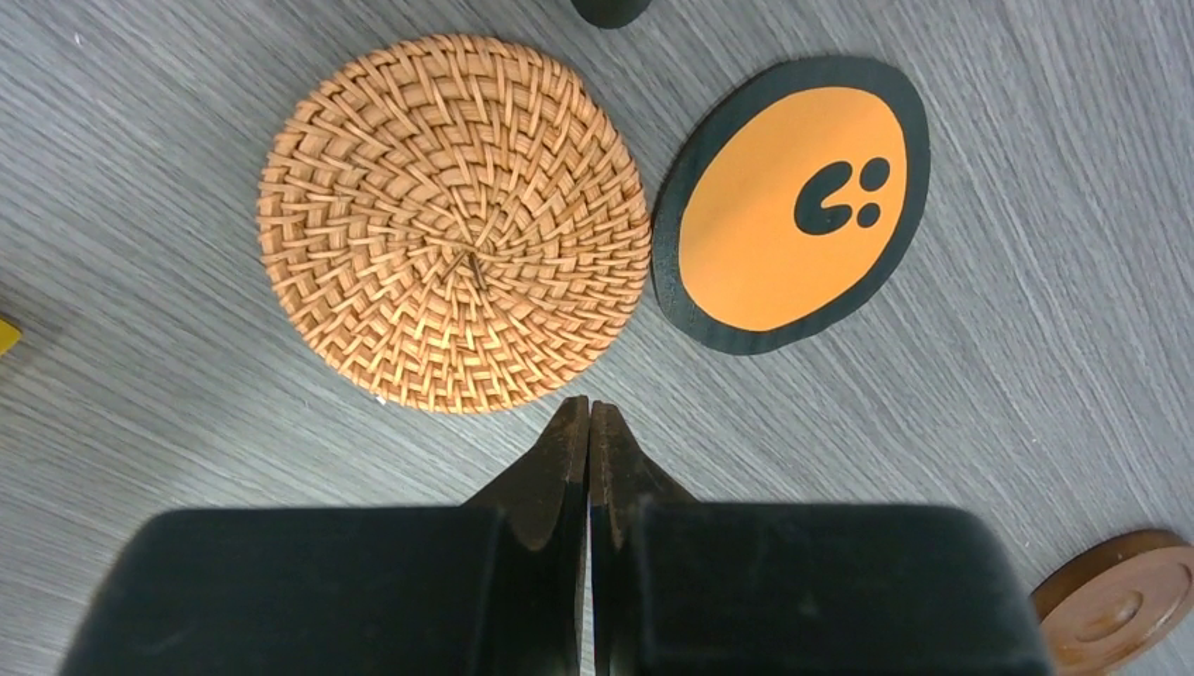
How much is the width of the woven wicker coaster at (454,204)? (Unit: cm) Just about 9.5 centimeters.
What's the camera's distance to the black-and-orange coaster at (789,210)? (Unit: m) Around 0.176 meters.
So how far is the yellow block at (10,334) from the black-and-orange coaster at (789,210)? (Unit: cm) It's about 20.2 centimeters.
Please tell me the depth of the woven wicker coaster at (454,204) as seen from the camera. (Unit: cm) Its depth is about 15.0 centimeters.
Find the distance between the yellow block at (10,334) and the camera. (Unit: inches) Estimated at 5.7 inches.
